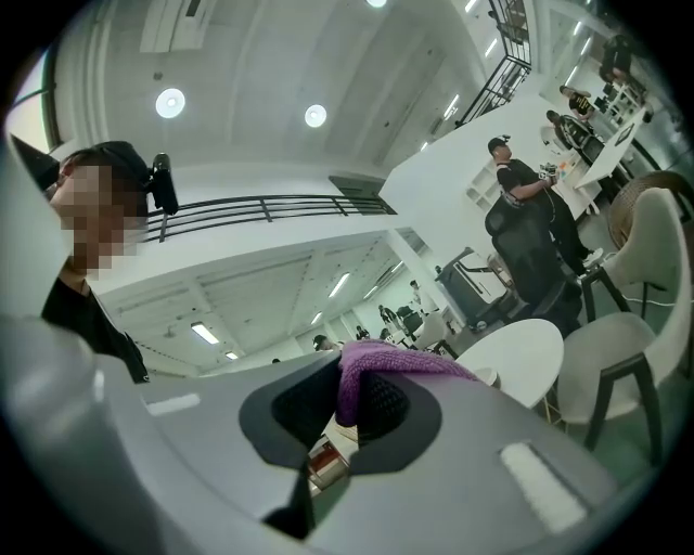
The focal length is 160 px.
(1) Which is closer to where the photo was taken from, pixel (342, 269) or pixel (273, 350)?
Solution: The closer one is pixel (342, 269).
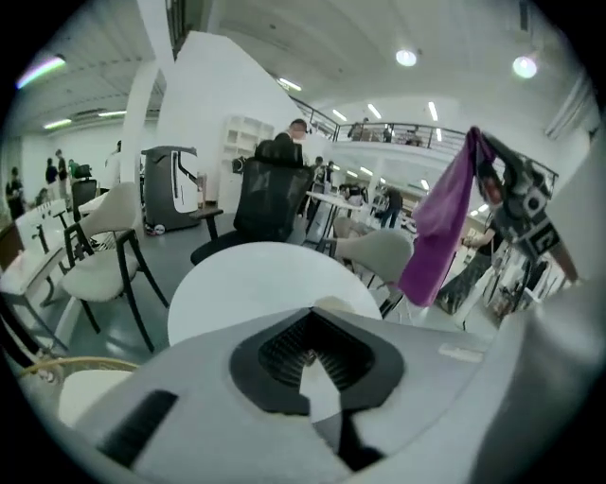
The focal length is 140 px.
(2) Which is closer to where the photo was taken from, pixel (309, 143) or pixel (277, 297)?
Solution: The closer one is pixel (277, 297).
